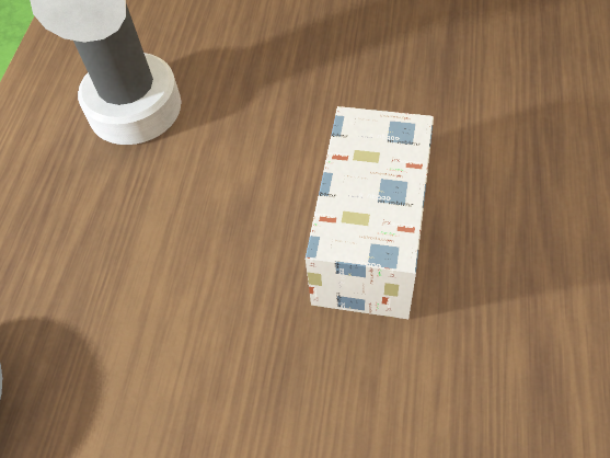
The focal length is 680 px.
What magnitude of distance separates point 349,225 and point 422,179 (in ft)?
0.199

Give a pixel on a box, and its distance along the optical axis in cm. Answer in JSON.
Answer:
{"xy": [369, 213], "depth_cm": 44.8}

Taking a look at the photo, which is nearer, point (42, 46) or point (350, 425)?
point (350, 425)

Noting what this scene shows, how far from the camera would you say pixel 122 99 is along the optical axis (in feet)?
1.823

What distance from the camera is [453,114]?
579 mm

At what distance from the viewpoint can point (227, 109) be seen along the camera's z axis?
0.598 m

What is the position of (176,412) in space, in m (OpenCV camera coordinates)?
(-0.086, 0.123, 0.461)

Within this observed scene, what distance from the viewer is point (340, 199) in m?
0.455

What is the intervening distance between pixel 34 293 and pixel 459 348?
1.030 ft

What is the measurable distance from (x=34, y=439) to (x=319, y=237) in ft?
0.762

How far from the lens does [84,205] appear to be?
0.554 m

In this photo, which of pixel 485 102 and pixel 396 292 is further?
pixel 485 102

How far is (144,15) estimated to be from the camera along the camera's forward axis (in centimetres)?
66.7

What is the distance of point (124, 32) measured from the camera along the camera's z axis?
510 mm

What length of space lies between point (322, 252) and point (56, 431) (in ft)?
0.705

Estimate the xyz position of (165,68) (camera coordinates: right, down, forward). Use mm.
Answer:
(-118, -136, 579)

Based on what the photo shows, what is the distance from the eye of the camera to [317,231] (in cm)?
44.3

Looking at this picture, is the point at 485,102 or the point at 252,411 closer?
the point at 252,411
